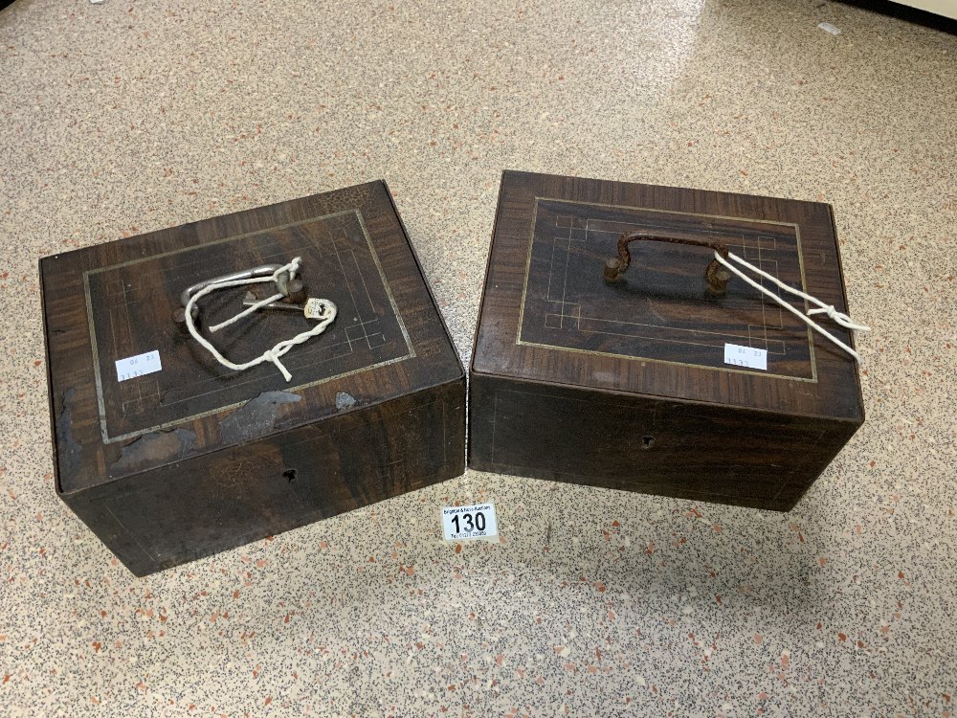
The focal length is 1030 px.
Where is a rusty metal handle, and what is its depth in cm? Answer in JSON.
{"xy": [710, 271], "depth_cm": 77.7}
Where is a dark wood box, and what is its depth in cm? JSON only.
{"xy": [250, 420], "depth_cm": 71.8}
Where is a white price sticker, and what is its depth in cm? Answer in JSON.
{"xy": [469, 522], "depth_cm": 86.1}
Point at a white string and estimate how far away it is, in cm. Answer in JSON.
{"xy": [247, 312], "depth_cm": 75.0}
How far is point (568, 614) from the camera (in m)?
0.823
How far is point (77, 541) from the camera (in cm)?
86.1
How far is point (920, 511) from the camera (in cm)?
87.5
